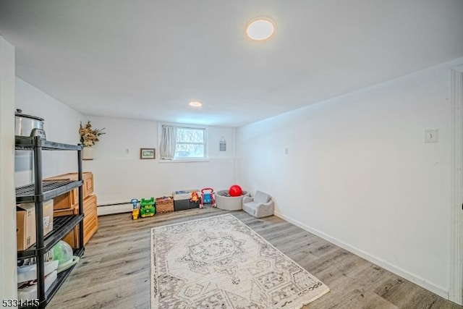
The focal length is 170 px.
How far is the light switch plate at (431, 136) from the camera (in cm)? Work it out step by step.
Edge pixels: (431, 129), (431, 143)
Real size ≈ 14.1 cm
Apparent size = 143 − 129 = 14 px
Depth = focal length × real size ÷ apparent size = 170 × 14.1 ÷ 14 = 171.2 cm
